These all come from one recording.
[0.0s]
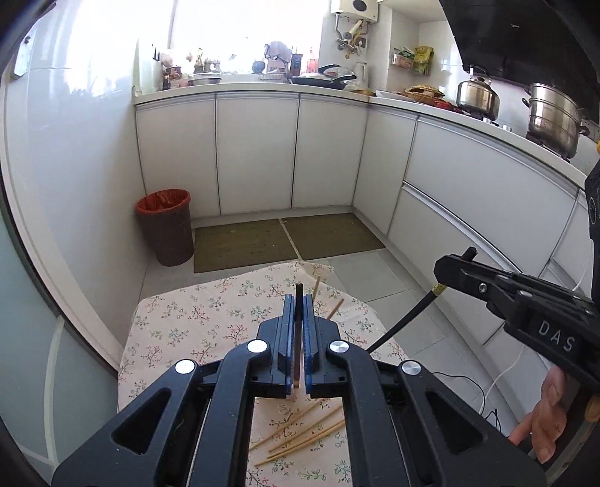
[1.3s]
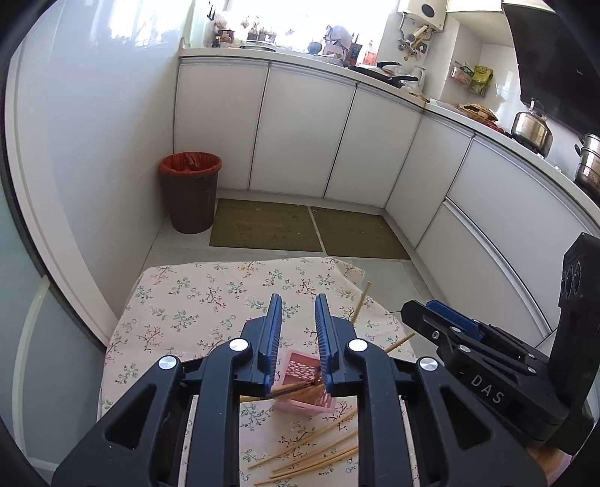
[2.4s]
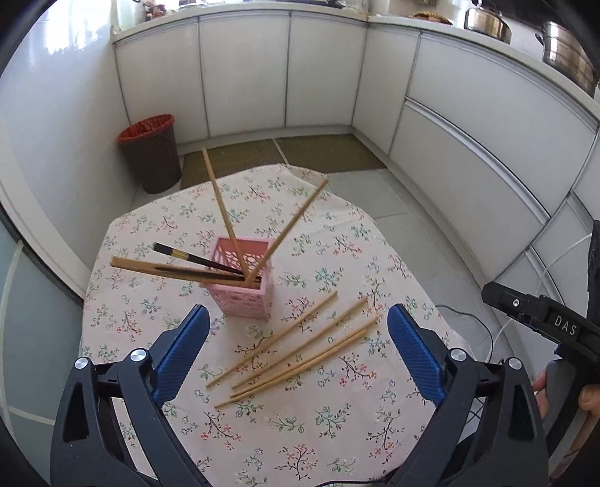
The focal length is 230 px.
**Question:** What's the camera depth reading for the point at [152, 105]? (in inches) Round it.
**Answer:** It's roughly 30 inches from the lens.

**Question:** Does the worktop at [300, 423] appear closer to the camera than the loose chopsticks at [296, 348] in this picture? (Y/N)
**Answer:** Y

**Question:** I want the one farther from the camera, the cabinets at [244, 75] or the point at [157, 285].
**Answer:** The cabinets at [244, 75] is the more distant one.

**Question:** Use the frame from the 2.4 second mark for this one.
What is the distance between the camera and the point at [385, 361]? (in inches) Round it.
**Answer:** Estimated at 11 inches.

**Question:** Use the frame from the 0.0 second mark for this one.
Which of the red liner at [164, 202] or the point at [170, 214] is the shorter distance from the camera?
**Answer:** Closer: the point at [170, 214]

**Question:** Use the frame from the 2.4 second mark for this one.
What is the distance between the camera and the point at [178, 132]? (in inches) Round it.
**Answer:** Estimated at 37 inches.

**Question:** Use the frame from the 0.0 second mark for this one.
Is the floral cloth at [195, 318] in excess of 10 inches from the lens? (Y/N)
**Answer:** Y

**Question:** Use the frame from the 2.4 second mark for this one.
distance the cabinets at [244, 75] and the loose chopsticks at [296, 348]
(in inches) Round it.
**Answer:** roughly 43 inches

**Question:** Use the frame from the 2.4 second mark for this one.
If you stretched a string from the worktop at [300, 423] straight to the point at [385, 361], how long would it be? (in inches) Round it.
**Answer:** Roughly 6 inches in a straight line.

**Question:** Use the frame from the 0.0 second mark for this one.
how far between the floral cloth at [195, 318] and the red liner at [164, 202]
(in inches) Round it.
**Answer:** roughly 30 inches

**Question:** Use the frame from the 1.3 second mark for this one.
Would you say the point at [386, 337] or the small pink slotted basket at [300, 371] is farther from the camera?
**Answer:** The point at [386, 337] is deeper.

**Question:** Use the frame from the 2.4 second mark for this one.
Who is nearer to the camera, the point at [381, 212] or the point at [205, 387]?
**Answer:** Closer: the point at [205, 387]

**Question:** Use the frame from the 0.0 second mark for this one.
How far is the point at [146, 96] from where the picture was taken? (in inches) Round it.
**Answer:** I'd say 28 inches.

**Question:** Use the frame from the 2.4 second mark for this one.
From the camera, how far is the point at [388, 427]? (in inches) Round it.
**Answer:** It's 9 inches away.

